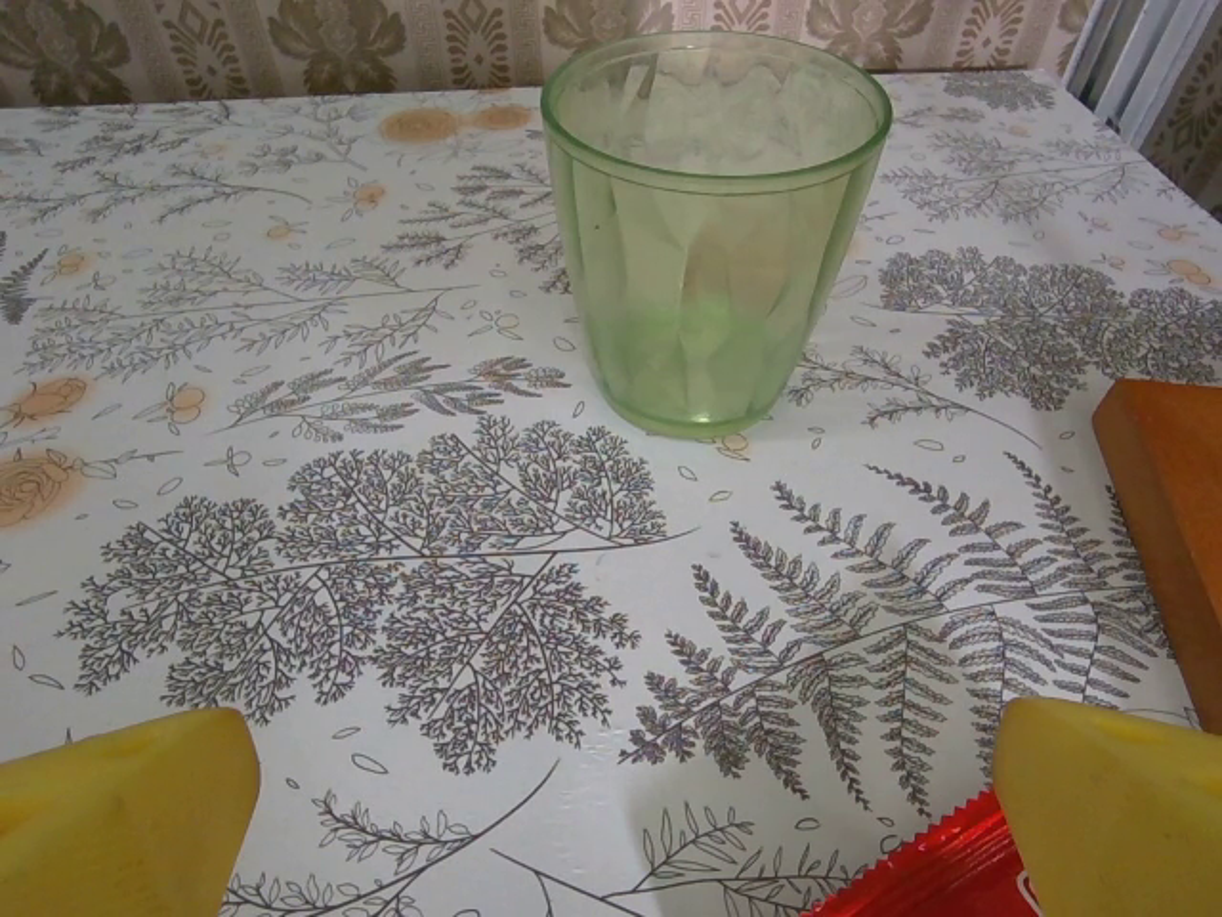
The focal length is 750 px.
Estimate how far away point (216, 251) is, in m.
0.295
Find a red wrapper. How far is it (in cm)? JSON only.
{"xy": [936, 870], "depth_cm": 13.2}
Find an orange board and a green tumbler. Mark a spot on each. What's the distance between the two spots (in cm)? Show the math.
Orange board: at (1169, 501), depth ≈ 19.0 cm
Green tumbler: at (716, 218), depth ≈ 15.9 cm
Gap in the image plane ≈ 13.6 cm
Depth gap = 19.0 − 15.9 = 3.1 cm
Straight-line distance = √(gap in the image plane² + depth gap²) = √(13.6² + 3.1²) = 13.9 cm
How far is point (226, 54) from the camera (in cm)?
38.8
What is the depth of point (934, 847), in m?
0.135
